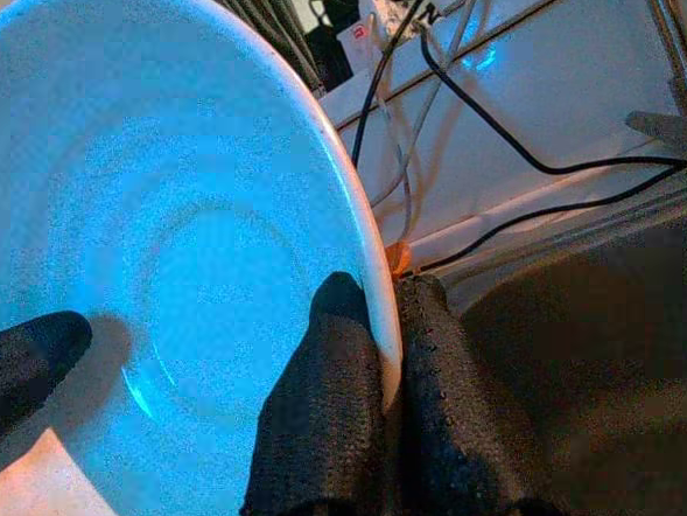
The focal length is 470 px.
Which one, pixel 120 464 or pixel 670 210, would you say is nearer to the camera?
pixel 120 464

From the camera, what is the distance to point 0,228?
0.148 m

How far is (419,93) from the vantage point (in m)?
0.498

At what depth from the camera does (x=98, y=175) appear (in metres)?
0.146

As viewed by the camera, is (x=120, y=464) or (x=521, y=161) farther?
(x=521, y=161)

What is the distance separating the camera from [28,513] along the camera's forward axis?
0.489ft

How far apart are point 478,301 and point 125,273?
0.322 metres

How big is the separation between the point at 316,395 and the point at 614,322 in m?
0.405

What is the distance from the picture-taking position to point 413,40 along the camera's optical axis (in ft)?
1.544

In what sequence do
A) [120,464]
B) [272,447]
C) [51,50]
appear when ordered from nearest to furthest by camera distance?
[272,447] → [51,50] → [120,464]

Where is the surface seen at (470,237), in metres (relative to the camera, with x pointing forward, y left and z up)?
(0.526, -0.142, 0.023)

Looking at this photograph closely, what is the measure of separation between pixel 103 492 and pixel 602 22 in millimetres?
498

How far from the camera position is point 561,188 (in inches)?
18.59

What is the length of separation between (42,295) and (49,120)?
6.0 cm

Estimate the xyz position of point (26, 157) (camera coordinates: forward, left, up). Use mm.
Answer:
(139, 94, 30)

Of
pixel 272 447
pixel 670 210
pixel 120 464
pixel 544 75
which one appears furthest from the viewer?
pixel 544 75

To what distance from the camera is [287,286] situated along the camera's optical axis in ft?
0.412

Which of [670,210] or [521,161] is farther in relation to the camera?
[521,161]

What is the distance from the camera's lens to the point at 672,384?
38.3 cm

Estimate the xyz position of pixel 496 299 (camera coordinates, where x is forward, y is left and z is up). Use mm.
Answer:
(412, -134, -37)

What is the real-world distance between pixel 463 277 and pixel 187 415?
1.166 ft

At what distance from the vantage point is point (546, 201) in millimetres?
480

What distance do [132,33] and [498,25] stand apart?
0.419m
